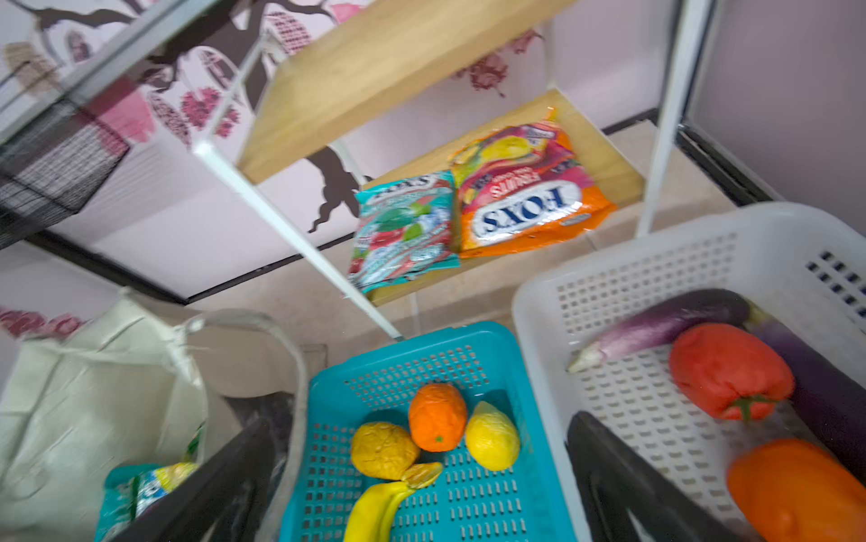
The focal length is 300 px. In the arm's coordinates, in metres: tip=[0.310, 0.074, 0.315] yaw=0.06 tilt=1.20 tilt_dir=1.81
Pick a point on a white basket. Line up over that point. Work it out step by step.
White basket: pixel (780, 253)
Spot straight below the gripper: (538, 495)
Gap right in the picture ~ 0.258 m
Gap up in the picture ~ 0.157 m
Picture right, in the arm's axes = (cos(yaw), sin(yaw)) = (cos(0.06), sin(0.06)) = (0.998, 0.060)
Picture up, in the arm's axes = (-sin(yaw), cos(yaw)) = (-0.060, 0.998)
Move = gap right * picture right + gap up * picture up = 0.258 * (0.998, 0.060) + 0.157 * (-0.060, 0.998) = (0.248, 0.172) m
Target = tip + move = (0.310, 0.074) + (0.248, 0.172) = (0.558, 0.246) m
Length of the move = sqrt(0.248**2 + 0.172**2) = 0.302 m
Lined up before moving (within 0.02 m)? 0.302 >= 0.02, so no
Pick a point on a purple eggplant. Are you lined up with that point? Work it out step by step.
Purple eggplant: pixel (651, 330)
Spot straight below the gripper: (538, 495)
Gap right in the picture ~ 0.143 m
Gap up in the picture ~ 0.123 m
Picture right, in the arm's axes = (cos(yaw), sin(yaw)) = (cos(0.06), sin(0.06)) = (0.998, 0.060)
Picture up, in the arm's axes = (-sin(yaw), cos(yaw)) = (-0.060, 0.998)
Move = gap right * picture right + gap up * picture up = 0.143 * (0.998, 0.060) + 0.123 * (-0.060, 0.998) = (0.135, 0.131) m
Target = tip + move = (0.310, 0.074) + (0.135, 0.131) = (0.445, 0.205) m
Length of the move = sqrt(0.135**2 + 0.131**2) = 0.188 m
Lined up (within 0.02 m)? 0.188 >= 0.02, so no
